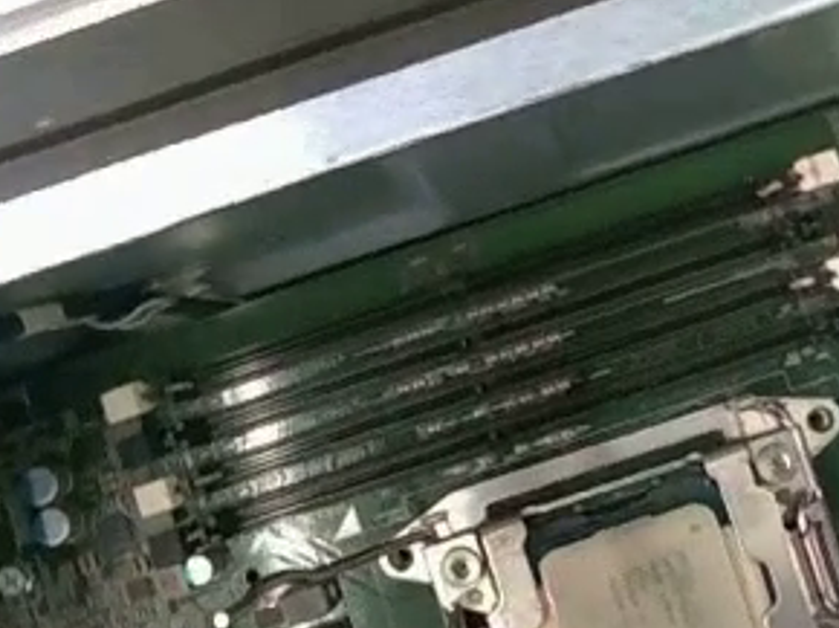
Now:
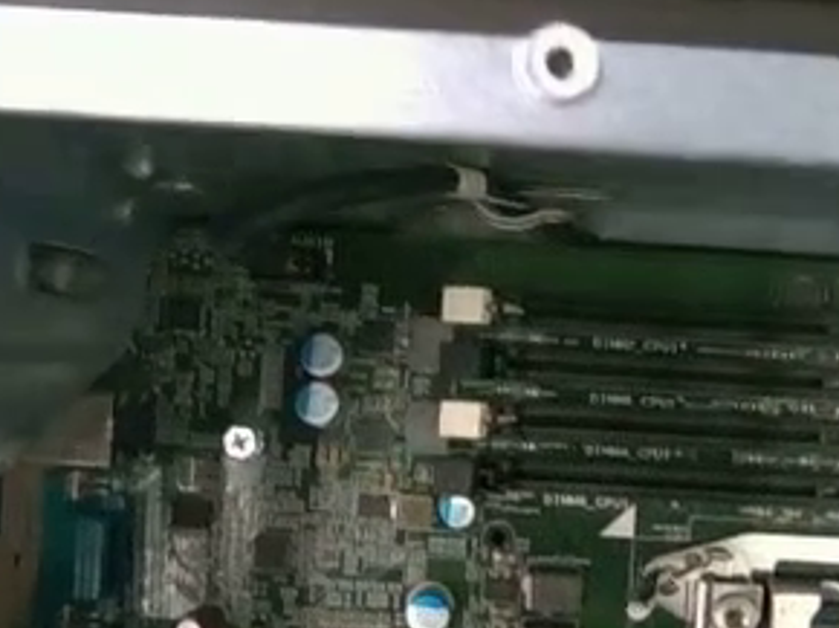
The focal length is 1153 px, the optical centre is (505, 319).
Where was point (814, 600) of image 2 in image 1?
[520, 528]
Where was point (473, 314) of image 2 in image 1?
[130, 408]
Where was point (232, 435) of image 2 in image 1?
[3, 577]
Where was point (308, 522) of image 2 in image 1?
[94, 623]
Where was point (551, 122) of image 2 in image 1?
out of view
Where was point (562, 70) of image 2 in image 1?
out of view
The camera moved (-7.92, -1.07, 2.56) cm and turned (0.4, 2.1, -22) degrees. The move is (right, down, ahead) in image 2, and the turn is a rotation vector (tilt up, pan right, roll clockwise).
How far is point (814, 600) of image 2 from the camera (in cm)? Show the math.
Match in image 1: (520, 528)
Lens distortion: small
With the camera's turn undone = (520, 528) rotated by (-0.4, -2.1, 22) degrees = (398, 519)
Parallax in x = 398 - 814 = -416 px
Pixels from centre = 398 - 505 = -107 px
Depth = (focal length * move right - pixels from centre * move ahead) / parallax = (1153 * (-7.92) - (-107) * 2.56) / (-416) = (-9131.76 - (-273.92)) / (-416) = -8857.84 / (-416) = 21.3 cm
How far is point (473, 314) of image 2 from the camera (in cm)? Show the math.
Match in image 1: (130, 408)
Lens distortion: small
With the camera's turn undone = (130, 408) rotated by (-0.4, -2.1, 22) degrees = (76, 260)
Parallax in x = 76 - 473 = -397 px
Pixels from centre = 76 - 505 = -429 px
Depth = (focal length * move right - pixels from centre * move ahead) / parallax = (1153 * (-7.92) - (-429) * 2.56) / (-397) = (-9131.76 - (-1098.24)) / (-397) = -8033.52 / (-397) = 20.2 cm
